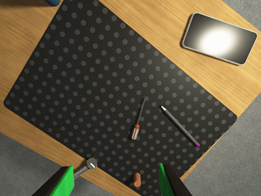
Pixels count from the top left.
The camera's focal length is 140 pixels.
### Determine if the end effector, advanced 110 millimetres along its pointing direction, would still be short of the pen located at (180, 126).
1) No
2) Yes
2) Yes

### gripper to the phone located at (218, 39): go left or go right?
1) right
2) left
1) right

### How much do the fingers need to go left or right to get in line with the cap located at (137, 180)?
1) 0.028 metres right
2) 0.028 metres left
1) 0.028 metres right

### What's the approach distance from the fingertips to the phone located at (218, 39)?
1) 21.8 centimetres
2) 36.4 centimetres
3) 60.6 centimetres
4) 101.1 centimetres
1) 21.8 centimetres

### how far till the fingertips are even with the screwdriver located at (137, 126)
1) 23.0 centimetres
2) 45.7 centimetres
1) 23.0 centimetres

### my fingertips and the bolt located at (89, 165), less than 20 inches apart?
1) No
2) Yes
2) Yes

